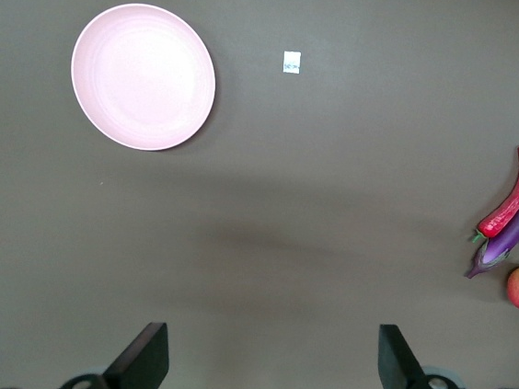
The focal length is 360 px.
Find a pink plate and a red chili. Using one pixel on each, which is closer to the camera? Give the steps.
Pink plate: at (144, 73), depth: about 52.1 cm
Red chili: at (498, 220), depth: about 58.0 cm
Compare the depths: 52.1 < 58.0
Answer: pink plate
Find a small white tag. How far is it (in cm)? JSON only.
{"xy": [291, 66], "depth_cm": 53.2}
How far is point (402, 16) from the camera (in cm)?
52.2
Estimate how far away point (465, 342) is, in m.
0.664
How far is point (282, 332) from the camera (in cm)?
64.0
